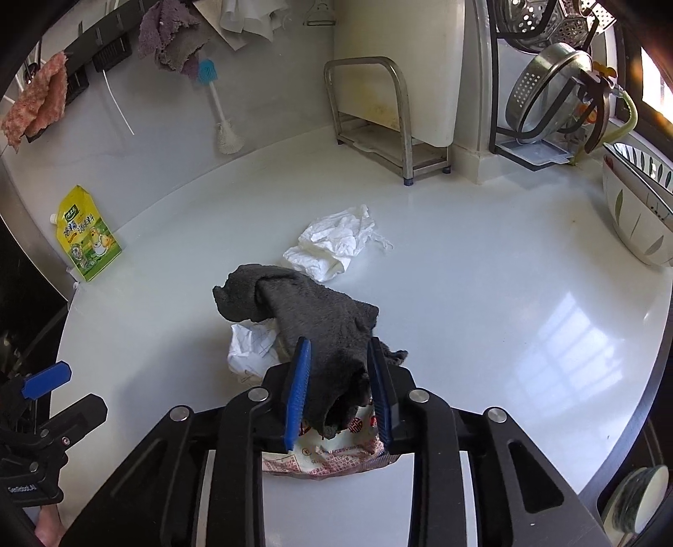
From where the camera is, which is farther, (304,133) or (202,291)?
(304,133)

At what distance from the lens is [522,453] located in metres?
0.047

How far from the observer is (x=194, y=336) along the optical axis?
220 mm

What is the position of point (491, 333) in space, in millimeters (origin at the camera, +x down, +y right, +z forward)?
(35, 118, 172)

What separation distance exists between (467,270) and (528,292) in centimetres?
6.2

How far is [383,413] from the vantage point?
0.238 ft

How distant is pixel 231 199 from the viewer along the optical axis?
379 millimetres

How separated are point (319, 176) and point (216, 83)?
24.8 cm

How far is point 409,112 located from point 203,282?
0.989 ft

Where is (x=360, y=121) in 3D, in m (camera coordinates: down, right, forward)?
(-0.317, 0.044, 0.423)

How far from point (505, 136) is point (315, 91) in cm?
32.7

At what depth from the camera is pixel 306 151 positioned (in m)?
0.436

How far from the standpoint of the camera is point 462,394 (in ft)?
0.491

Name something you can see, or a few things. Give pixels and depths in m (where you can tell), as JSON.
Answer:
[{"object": "crumpled paper ball", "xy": [250, 349], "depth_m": 0.131}, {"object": "red-and-white snack wrapper", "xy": [332, 459]}, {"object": "metal rack", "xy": [379, 122], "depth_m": 0.302}, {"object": "dark grey cloth", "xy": [303, 307], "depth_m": 0.137}, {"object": "leaf-patterned bowl", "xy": [635, 211]}, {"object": "crumpled white tissue", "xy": [332, 248], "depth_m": 0.226}]

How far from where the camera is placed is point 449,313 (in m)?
0.190

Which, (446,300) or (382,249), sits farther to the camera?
(382,249)

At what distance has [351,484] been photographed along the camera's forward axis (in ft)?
0.416
